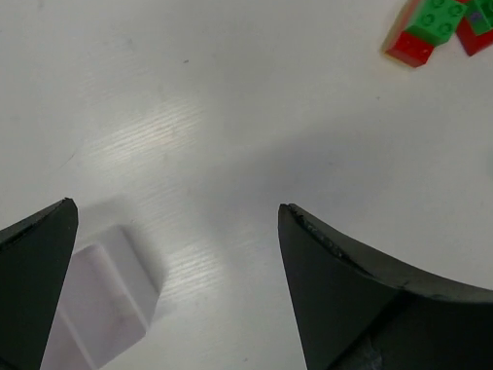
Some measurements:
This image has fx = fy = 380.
> Shifting the gripper to the camera's left: is that moving closer to the green brick at <438, 15>?
no
> When packing items in order from the camera's right side to its left side, would the gripper be packed after the green brick at <438, 15>?
yes
